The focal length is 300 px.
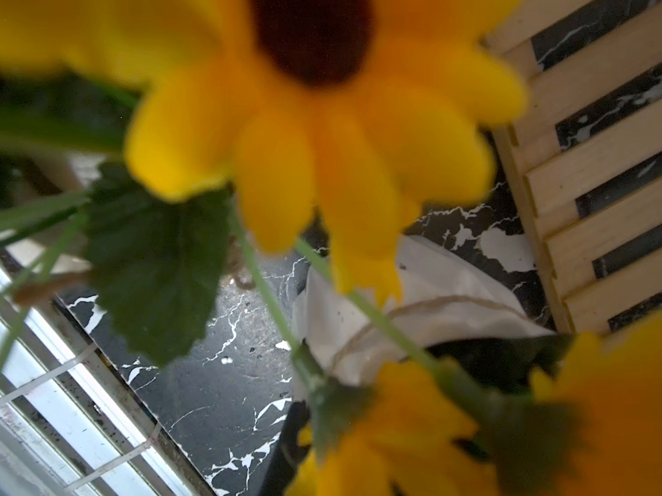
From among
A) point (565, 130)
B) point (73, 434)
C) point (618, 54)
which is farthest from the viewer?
point (73, 434)

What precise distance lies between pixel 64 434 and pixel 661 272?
326 mm

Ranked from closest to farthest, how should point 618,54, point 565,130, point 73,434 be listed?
point 618,54, point 565,130, point 73,434

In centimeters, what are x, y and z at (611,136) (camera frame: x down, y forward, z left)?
(-4.3, 12.8, -11.6)

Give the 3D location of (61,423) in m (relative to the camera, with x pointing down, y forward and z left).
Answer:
(0.094, 0.170, 0.155)

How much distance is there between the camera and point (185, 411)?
17.4 centimetres

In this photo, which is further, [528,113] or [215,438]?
[215,438]

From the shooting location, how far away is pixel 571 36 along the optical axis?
0.444ft

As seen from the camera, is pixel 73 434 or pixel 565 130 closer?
pixel 565 130

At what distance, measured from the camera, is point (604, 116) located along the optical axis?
5.77 inches

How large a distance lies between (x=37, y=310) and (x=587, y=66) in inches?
10.62

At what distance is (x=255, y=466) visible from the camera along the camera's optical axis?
18.9cm

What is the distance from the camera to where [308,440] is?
0.07 m

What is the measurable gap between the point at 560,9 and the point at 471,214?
80 mm

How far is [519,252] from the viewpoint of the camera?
0.531ft

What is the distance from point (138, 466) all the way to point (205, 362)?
8.3 cm

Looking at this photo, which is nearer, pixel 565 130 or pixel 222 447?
pixel 565 130

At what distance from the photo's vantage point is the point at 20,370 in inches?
6.27

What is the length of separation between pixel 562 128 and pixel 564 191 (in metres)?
0.03

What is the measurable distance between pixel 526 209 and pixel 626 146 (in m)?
0.04

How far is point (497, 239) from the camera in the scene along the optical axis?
0.523ft

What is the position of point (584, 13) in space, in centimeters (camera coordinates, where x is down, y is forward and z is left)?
(-9.5, 13.3, -11.0)

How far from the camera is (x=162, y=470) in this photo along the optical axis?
0.608 feet
